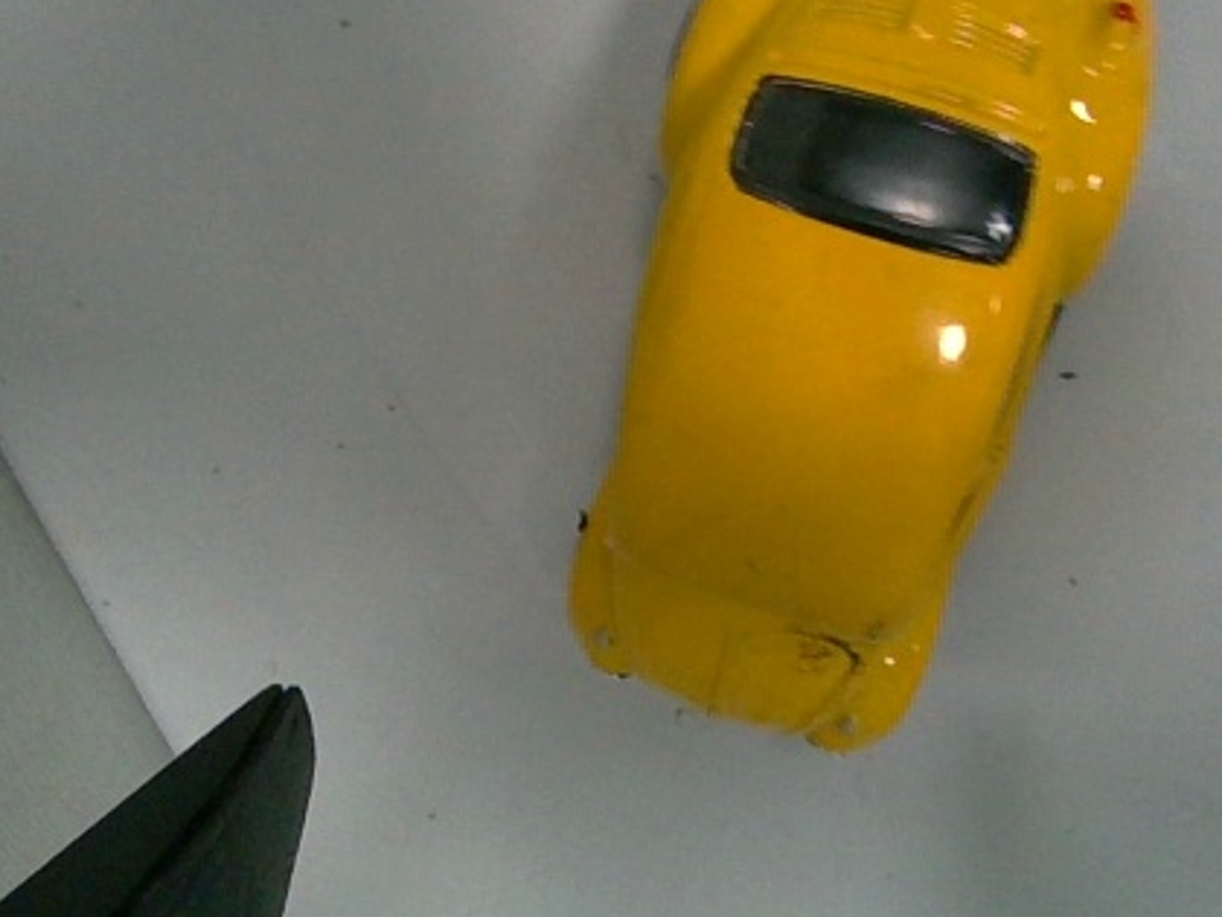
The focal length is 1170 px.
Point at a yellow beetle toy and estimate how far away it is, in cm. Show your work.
Pixel: (856, 318)
Edges: (660, 222), (1042, 346)
Span in pixels = sqrt((1042 - 660)**2 + (346 - 222)**2) = 402 px
Physical span ~ 3.7 cm
Distance from the camera = focal length * physical span / span in pixels = 1170 * 3.7 / 402 = 10.8 cm
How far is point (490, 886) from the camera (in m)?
0.219
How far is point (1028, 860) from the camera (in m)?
0.180
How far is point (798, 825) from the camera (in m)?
0.189
